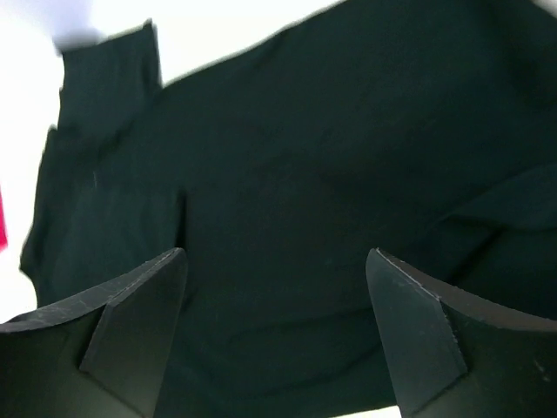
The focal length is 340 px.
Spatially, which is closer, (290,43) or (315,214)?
(315,214)

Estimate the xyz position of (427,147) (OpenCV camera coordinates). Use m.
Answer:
(0.121, -0.048, 0.274)

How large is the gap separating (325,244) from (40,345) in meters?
0.25

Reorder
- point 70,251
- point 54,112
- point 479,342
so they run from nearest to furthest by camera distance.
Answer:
point 479,342
point 70,251
point 54,112

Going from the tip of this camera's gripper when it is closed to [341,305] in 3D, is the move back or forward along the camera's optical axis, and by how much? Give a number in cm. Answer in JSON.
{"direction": "forward", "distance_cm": 12.8}

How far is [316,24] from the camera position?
341mm

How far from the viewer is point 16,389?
58mm

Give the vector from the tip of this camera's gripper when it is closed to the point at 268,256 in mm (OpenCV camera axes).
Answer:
(-5, 26, 167)

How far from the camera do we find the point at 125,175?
0.42 metres

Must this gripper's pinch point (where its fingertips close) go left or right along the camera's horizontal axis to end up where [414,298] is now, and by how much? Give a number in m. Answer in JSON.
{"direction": "right", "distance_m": 0.041}

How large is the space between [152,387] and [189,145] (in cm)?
30.6

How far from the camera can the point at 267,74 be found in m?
0.35

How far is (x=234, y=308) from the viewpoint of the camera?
1.050 ft

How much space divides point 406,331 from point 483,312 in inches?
1.13

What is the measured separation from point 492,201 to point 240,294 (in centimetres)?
22.1

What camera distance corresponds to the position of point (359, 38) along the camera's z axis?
31.8cm

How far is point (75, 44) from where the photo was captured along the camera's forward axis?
1.700 ft

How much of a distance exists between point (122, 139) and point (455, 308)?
44.2 centimetres

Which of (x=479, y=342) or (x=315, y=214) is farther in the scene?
(x=315, y=214)

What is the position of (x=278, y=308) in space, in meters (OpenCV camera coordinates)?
(0.002, 0.088, 0.300)

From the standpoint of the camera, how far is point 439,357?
7.9 centimetres

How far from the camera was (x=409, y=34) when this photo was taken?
0.30 m

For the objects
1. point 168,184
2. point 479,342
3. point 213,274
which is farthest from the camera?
point 168,184

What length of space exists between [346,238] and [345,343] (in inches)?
3.31

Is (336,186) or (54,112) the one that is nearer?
(336,186)

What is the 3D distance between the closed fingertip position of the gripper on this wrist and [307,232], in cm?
15.8

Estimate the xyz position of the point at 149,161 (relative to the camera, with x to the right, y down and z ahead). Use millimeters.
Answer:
(-151, -55, 405)
